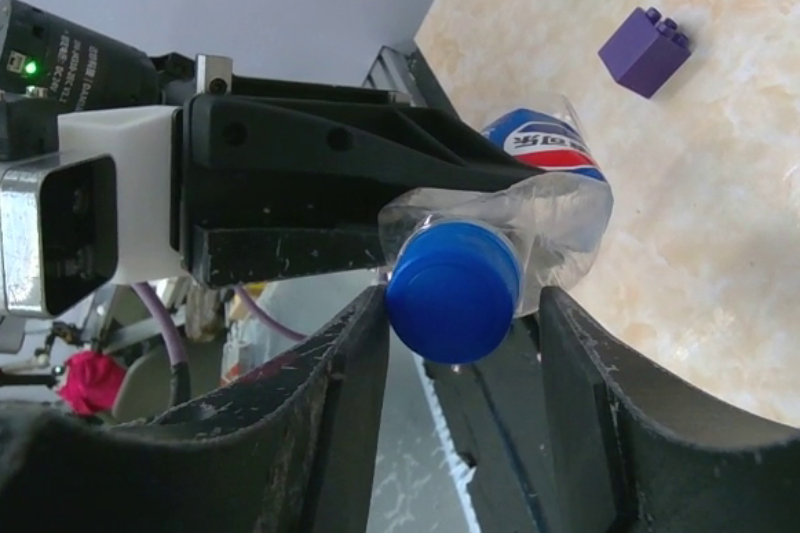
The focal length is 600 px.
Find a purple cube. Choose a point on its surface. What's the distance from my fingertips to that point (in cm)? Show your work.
Where the fingertips would meet: pixel (464, 297), depth ~ 14.9 cm
Purple cube: pixel (645, 51), depth ~ 35.2 cm
Forward = object depth - fingertip depth = 35.2 - 14.9 = 20.3 cm
Right of the fingertips ~ 10.1 cm
Down from the fingertips ~ -11.7 cm
Total distance = sqrt(forward**2 + right**2 + down**2) = sqrt(20.3**2 + 10.1**2 + (-11.7)**2) = 25.5 cm
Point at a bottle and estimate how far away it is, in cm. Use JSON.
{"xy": [478, 245], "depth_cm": 13.5}
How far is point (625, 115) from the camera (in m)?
0.40
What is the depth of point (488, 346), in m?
0.13
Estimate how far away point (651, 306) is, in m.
0.35
